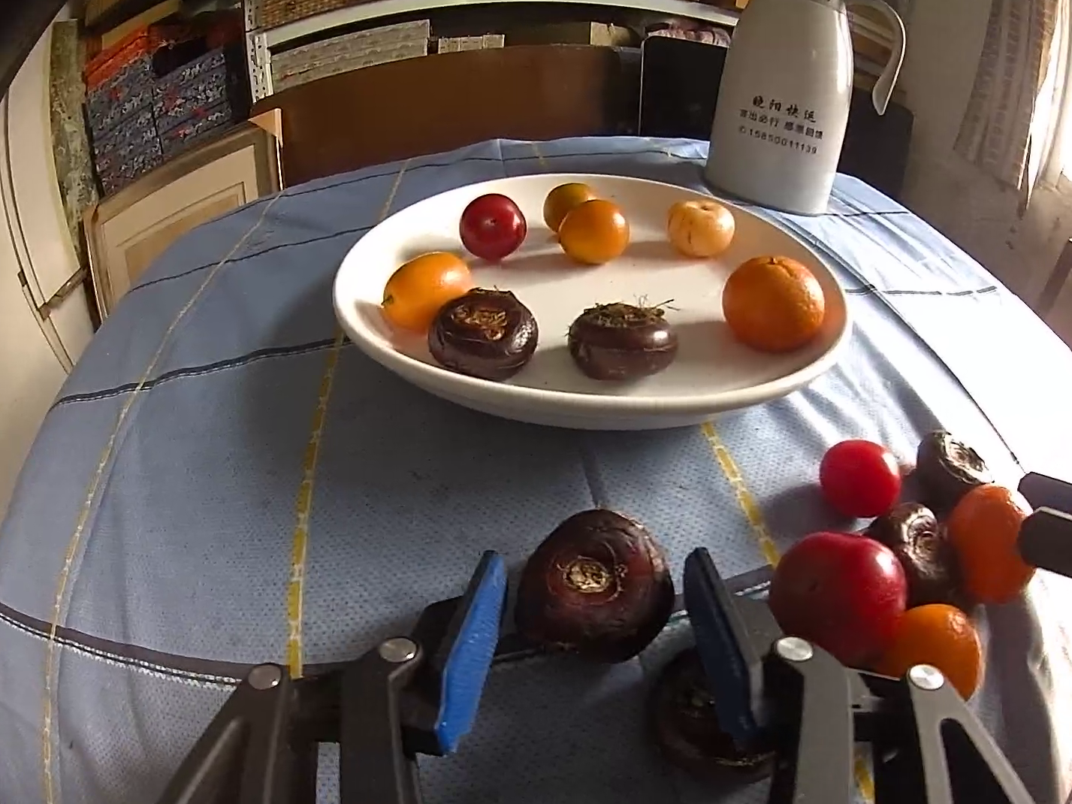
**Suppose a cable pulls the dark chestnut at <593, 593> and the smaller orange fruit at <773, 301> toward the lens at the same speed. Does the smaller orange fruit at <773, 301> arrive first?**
no

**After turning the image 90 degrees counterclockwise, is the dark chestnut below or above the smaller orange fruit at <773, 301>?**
below

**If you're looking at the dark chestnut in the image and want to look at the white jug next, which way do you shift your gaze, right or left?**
right

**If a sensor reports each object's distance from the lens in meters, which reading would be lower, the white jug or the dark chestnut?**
the dark chestnut

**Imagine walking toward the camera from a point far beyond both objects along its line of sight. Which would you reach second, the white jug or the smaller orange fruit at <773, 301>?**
the smaller orange fruit

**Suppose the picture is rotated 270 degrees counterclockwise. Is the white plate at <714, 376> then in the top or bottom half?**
bottom

